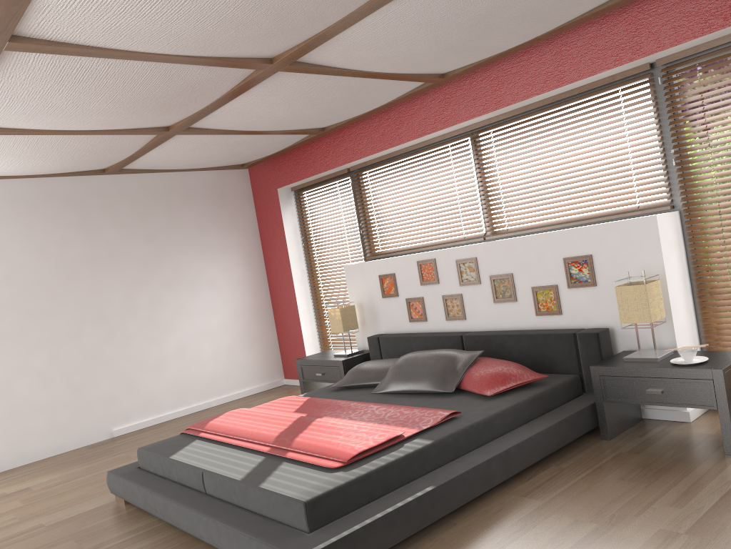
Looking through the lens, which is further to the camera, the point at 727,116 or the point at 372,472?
the point at 727,116

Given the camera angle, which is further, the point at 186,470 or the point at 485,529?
the point at 186,470

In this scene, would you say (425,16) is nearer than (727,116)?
Yes

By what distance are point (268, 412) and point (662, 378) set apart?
2331 millimetres

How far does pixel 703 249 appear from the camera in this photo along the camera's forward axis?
3719 millimetres

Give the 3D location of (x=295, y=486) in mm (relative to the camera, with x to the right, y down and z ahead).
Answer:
(-302, 920, 2751)

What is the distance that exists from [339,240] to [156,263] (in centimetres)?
181

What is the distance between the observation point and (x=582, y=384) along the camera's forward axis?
3.92 m

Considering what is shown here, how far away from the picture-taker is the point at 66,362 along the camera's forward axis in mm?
5617

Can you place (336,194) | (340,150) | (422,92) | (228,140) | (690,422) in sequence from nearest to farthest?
(690,422) < (422,92) < (228,140) < (340,150) < (336,194)

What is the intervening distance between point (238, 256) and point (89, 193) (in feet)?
5.30

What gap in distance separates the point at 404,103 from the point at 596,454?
304cm

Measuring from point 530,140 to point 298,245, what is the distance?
118 inches

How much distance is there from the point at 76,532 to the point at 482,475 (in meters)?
2.29

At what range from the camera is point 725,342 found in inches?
146

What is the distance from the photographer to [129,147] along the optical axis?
15.8 ft

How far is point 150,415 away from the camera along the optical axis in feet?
19.9

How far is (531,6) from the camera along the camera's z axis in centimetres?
319

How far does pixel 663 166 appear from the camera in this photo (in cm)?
382

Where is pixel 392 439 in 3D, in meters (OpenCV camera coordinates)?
(0.14, 0.81, 3.11)

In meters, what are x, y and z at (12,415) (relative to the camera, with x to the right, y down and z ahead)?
(-2.96, 1.18, 5.31)

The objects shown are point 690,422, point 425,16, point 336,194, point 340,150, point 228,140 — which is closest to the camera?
point 425,16

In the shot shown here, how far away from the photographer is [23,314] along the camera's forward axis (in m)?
5.44
